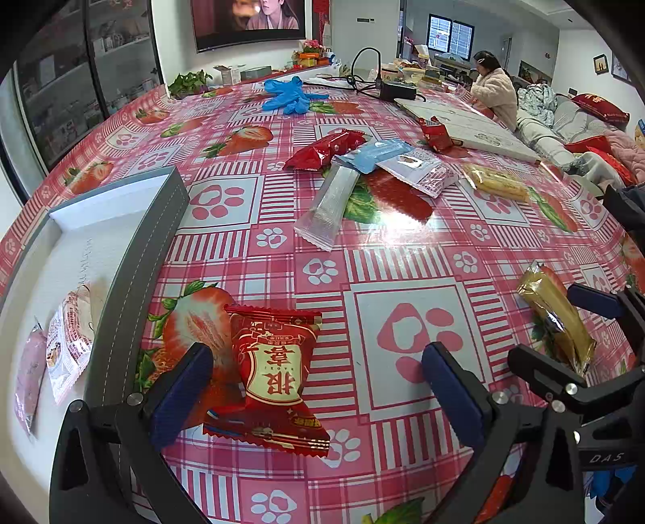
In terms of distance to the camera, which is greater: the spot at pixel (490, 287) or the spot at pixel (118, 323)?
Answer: the spot at pixel (490, 287)
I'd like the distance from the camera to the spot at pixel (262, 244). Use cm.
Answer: 15 cm
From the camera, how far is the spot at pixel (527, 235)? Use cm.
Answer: 16 cm
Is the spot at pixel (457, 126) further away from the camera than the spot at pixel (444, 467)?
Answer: yes
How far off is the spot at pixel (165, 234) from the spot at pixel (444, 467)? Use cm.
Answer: 21 cm
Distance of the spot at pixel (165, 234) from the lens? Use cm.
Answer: 14 cm
